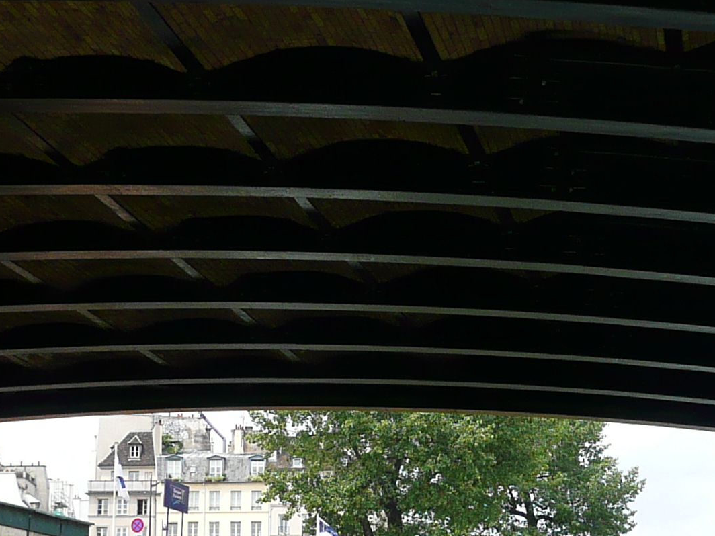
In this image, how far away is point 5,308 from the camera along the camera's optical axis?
47.2 ft

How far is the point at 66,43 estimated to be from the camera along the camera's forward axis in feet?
34.1

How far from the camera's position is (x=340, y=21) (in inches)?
393

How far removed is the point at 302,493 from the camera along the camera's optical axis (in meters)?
45.9

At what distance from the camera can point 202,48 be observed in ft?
34.3

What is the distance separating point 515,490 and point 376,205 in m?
41.7

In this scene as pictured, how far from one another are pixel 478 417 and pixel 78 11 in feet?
127

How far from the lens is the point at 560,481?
5512 centimetres

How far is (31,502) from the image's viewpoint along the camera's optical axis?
6892 cm

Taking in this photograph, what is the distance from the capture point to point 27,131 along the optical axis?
11729 millimetres

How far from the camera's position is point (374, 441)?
45.6 metres

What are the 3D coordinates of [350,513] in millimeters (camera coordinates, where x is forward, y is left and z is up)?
(45988, 192, -7030)

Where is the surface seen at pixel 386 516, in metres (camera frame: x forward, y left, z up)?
(47.99, -0.86, -7.43)

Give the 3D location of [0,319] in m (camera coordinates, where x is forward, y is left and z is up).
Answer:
(16.85, 3.64, -0.54)
